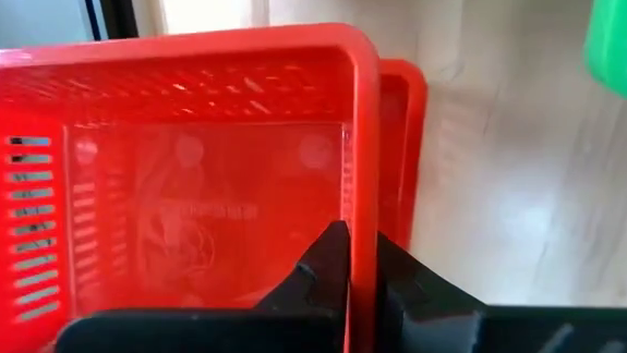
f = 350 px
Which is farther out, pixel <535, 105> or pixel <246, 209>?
pixel <246, 209>
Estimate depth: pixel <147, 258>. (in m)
I'd say 0.189 m.
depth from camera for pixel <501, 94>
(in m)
That's 0.142 m.
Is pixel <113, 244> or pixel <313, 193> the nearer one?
Pixel <313, 193>, by the look of it.
